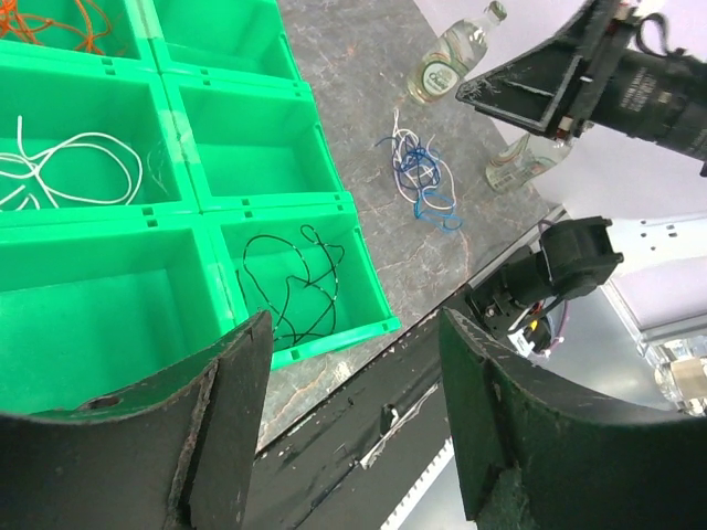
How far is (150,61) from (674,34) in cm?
71.8

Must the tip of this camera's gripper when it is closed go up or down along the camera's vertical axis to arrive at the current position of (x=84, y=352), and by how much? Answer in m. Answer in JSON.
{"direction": "down", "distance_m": 0.041}

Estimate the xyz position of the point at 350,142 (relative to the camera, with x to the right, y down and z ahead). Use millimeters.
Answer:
(-12, -156, 549)

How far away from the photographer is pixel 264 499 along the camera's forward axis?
0.330 meters

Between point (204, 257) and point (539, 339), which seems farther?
point (539, 339)

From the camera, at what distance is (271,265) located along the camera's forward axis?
41.1 centimetres

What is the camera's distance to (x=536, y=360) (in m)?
0.589

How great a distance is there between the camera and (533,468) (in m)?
0.069

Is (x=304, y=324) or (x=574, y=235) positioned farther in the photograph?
(x=574, y=235)

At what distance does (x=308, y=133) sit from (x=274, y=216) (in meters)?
0.159

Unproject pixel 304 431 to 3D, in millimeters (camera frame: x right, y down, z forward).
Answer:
(-48, 141, 369)

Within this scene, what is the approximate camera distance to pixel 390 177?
0.569 metres

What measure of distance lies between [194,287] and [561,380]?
0.269 meters

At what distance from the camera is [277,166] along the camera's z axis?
464 mm

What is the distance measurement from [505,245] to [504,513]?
2.022 ft

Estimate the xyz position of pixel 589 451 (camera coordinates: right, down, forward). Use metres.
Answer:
(0.028, 0.023, 0.052)

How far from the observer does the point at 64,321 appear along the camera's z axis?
298mm

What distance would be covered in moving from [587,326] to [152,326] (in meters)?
0.653

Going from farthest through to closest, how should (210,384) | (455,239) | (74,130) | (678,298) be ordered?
(678,298) → (455,239) → (74,130) → (210,384)

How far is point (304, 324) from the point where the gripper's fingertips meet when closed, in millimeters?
265

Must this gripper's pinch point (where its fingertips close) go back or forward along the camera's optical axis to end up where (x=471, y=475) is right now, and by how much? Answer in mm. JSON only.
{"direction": "back", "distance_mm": 43}

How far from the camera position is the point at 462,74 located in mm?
621

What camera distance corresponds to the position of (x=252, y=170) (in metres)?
0.443

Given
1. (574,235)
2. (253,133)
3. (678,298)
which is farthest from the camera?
(678,298)

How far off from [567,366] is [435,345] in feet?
0.853

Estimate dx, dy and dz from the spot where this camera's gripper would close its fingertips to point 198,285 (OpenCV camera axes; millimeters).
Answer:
(-111, -6, 153)

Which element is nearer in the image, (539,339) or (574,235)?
(574,235)
